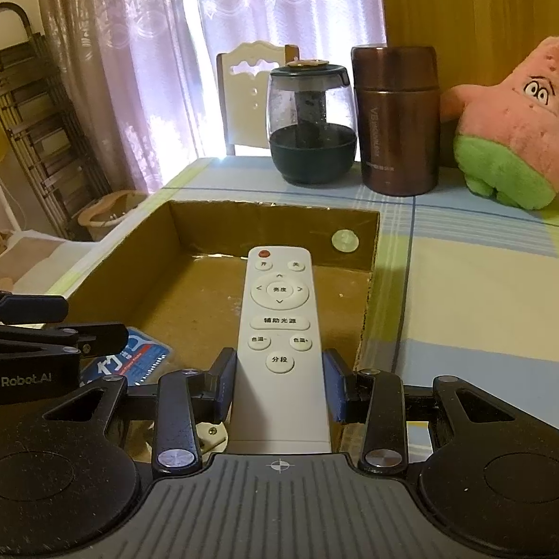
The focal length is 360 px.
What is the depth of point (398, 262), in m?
0.330
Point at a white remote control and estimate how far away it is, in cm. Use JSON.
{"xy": [279, 414], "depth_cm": 11.8}
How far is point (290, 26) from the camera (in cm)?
112.2
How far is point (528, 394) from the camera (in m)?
0.193
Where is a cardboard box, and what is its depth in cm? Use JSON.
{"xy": [173, 278], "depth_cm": 34.9}
